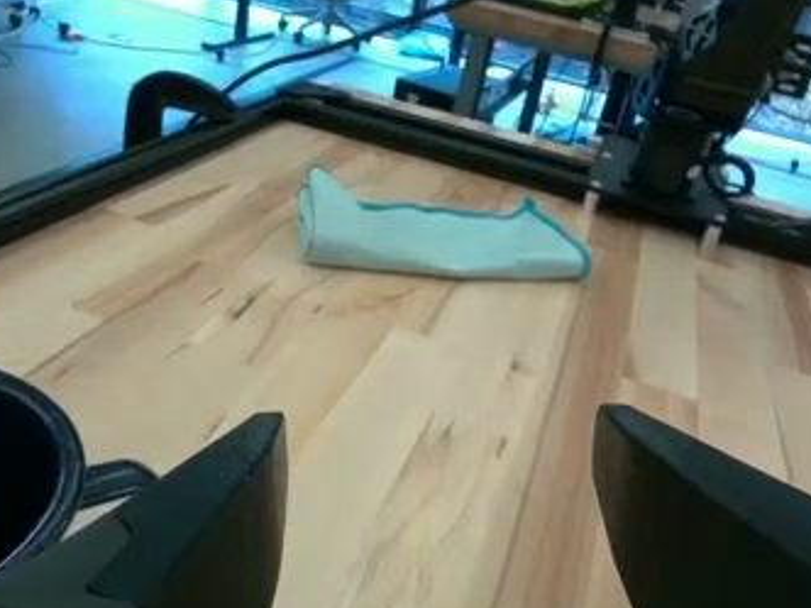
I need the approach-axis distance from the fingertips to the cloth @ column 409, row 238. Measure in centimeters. approximately 43.4 cm
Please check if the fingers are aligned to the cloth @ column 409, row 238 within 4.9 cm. no
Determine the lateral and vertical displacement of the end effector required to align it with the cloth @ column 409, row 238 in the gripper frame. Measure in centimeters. right by 1.9 cm, down by 8.7 cm
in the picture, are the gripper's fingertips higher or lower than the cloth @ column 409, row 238 lower
